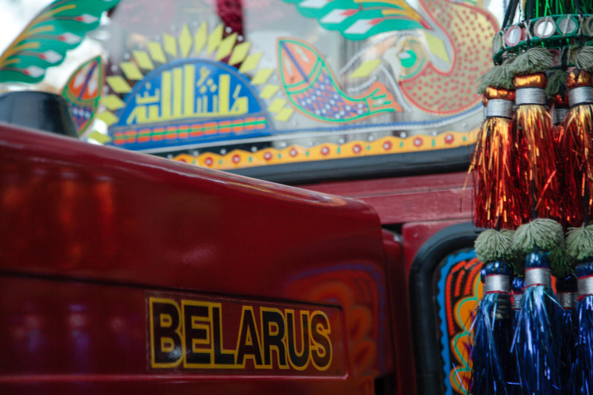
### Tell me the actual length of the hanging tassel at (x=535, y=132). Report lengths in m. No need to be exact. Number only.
0.2

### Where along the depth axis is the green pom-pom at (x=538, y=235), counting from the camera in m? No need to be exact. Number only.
1.4

